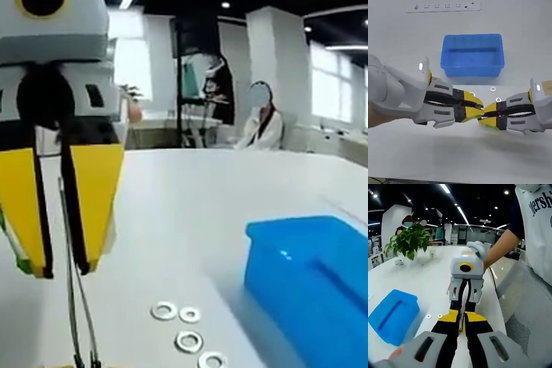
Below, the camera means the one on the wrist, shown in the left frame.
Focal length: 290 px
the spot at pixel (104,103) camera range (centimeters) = 13.2
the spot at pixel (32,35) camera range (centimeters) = 12.7
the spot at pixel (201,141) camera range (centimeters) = 247.7
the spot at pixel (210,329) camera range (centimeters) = 18.7
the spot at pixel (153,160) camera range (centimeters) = 70.5
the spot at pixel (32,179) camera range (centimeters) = 8.6
